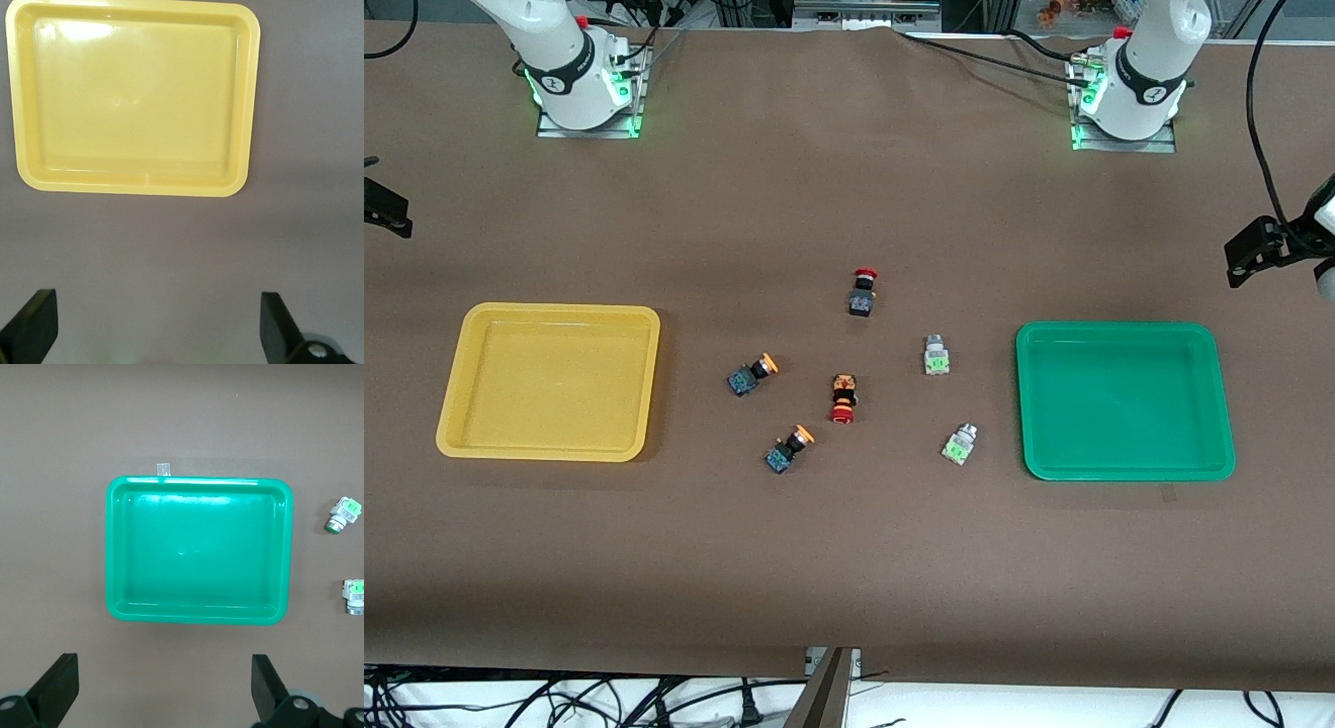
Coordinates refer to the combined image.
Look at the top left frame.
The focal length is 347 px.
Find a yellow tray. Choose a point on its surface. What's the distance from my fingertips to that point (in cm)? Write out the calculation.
Where the fingertips would meet: pixel (162, 298), depth ≈ 16.4 cm
Yellow tray: pixel (134, 92), depth ≈ 50.1 cm
Forward = object depth − fingertip depth = 50.1 − 16.4 = 33.7 cm
Right of the fingertips ≈ -6.3 cm
Down from the fingertips ≈ -17.6 cm
Distance = √(forward² + right² + down²) = √(33.7² + (-6.3)² + (-17.6)²) = 38.5 cm
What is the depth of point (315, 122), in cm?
51.5
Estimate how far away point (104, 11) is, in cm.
45.9
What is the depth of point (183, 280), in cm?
57.8
